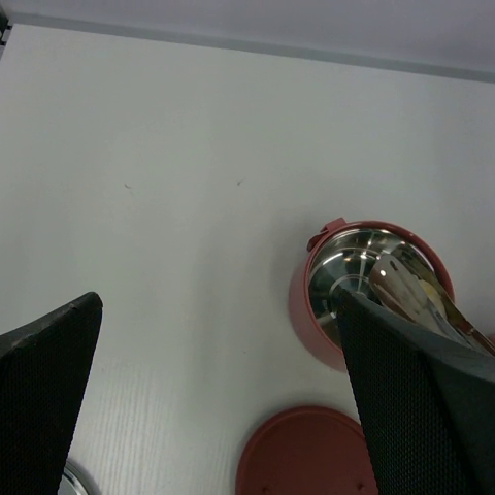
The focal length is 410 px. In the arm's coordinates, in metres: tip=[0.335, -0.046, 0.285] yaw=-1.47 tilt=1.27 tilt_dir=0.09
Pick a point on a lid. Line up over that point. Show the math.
Lid: at (308, 451)
Spot straight below the gripper: (202, 372)
Gap right in the image ≈ 0.101 m
Gap up in the image ≈ -0.072 m
Image right, in the arm's axes = (cos(yaw), sin(yaw)) = (cos(-1.47), sin(-1.47)) = (0.101, -0.995)
Image up, in the arm's axes = (-sin(yaw), cos(yaw)) = (0.995, 0.101)
Move = gap right · image right + gap up · image up = 0.101 · (0.101, -0.995) + (-0.072) · (0.995, 0.101) = (-0.061, -0.108) m
Target = tip + move = (0.335, -0.046) + (-0.061, -0.108) = (0.274, -0.154) m
Length of the move = √((-0.061)² + (-0.108)²) = 0.124 m
Lined up before the move (within 0.02 m)? 0.124 ≥ 0.02, so no
